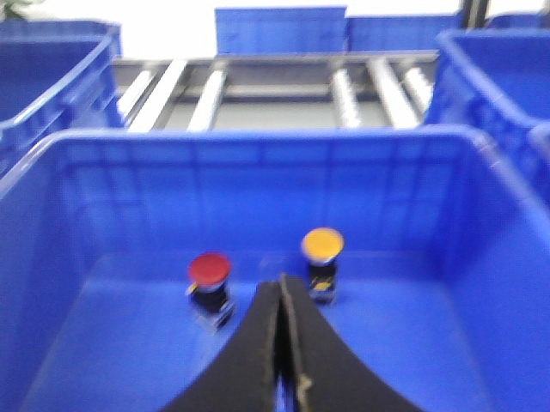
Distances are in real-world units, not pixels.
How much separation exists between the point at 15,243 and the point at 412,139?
1.174 feet

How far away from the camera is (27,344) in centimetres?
36.2

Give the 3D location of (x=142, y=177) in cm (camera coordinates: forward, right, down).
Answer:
(42.9, -13.9, -2.0)

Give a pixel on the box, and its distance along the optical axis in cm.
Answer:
(259,142), 40.2 cm

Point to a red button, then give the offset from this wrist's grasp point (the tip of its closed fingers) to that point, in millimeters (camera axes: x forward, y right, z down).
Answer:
(210, 269), offset (262, -62, 33)

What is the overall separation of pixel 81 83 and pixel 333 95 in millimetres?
529

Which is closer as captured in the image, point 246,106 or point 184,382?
point 184,382

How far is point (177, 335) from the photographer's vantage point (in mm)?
408

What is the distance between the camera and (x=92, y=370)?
0.380m

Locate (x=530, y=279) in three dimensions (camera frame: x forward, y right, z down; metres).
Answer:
(0.301, 0.178, 0.058)

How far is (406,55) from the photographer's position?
0.961m

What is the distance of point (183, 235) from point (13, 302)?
0.174 m

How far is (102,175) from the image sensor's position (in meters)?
0.430

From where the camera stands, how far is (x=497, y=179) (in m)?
0.344

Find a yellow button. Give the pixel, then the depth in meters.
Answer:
(322, 245), 0.397 meters

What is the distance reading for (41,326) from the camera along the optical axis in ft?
1.254

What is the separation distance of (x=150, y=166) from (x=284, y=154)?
0.439ft

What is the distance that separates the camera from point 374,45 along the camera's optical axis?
1.447 metres

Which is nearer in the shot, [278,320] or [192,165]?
[278,320]

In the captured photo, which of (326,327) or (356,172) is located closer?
(326,327)
